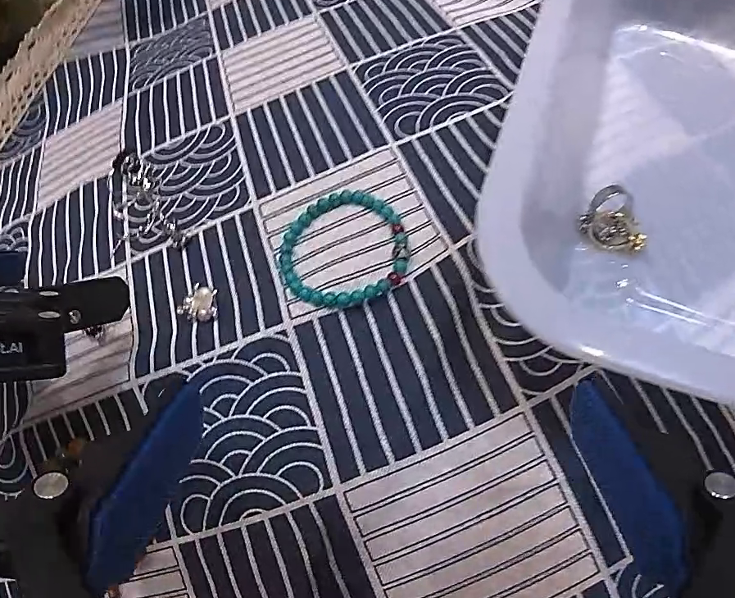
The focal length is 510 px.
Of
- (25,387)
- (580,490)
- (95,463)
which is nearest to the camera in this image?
(95,463)

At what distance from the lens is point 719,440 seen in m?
0.158

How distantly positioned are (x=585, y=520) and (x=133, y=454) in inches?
5.96

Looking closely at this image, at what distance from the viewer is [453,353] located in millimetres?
196

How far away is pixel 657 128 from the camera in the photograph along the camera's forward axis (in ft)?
0.734

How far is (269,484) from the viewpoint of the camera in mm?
185

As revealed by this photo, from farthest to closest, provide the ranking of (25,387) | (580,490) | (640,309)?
1. (25,387)
2. (640,309)
3. (580,490)

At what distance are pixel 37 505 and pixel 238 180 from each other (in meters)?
0.212

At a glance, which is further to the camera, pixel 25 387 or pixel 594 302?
pixel 25 387

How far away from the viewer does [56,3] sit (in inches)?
11.16

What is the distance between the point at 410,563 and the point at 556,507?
5.6cm

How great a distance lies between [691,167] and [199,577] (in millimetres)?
292

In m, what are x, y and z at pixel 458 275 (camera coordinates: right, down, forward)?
(0.038, -0.010, 0.208)

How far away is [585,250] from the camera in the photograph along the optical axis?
20.4cm

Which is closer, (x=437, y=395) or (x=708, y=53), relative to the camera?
(x=437, y=395)

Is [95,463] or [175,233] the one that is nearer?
[95,463]

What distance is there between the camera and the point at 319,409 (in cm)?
19.5

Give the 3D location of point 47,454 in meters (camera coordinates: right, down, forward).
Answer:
(-0.154, 0.080, 0.202)

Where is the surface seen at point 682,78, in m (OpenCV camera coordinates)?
(0.187, -0.125, 0.235)

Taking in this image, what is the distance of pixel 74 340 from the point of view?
229 millimetres

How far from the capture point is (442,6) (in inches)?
11.61

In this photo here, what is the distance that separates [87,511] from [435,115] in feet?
0.788

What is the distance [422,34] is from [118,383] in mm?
264
